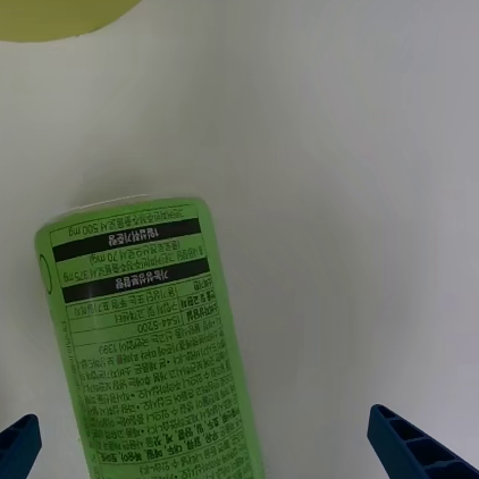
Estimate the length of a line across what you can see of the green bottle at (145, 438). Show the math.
True size ≈ 5.7 cm
Opposite edges: (85, 451), (252, 416)
Size in pixels = √((252 - 85)² + (451 - 416)²) = 171 px
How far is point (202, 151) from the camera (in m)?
0.196
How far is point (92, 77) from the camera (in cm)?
19.3
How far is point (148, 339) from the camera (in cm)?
13.4
